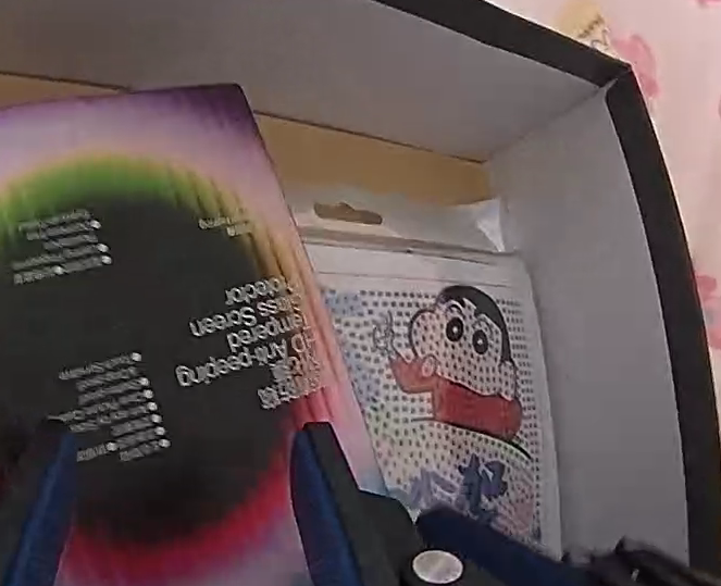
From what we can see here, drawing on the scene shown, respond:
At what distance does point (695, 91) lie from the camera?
0.41m

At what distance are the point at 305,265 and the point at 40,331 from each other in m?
0.07

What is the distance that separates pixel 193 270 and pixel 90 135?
0.04m

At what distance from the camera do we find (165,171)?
155 millimetres

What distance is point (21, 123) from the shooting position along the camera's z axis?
137 mm

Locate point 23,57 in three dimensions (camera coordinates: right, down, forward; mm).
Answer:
(-95, -70, 167)

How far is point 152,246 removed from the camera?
5.84 inches

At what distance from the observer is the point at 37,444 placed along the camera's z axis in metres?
0.10

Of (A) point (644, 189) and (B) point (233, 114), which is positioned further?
(A) point (644, 189)

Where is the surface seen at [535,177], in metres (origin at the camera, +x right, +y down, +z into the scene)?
(0.076, -0.047, 0.274)

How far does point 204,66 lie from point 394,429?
0.412ft

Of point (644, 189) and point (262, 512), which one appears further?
point (644, 189)

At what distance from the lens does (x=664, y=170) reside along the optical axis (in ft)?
0.74

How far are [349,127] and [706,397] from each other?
163 mm

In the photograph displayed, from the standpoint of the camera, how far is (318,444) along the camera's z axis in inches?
4.39

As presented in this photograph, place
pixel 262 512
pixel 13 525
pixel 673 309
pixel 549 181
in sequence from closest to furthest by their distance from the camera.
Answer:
1. pixel 13 525
2. pixel 262 512
3. pixel 673 309
4. pixel 549 181

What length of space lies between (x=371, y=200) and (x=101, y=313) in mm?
124

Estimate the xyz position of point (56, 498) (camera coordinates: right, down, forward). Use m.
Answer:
(-0.047, 0.033, 0.094)

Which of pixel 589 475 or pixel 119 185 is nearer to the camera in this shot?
pixel 119 185

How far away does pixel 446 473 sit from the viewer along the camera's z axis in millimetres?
212

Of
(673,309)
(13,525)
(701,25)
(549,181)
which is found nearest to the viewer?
(13,525)

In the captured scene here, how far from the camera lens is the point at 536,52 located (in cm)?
21.3

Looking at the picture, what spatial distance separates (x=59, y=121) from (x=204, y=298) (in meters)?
0.06
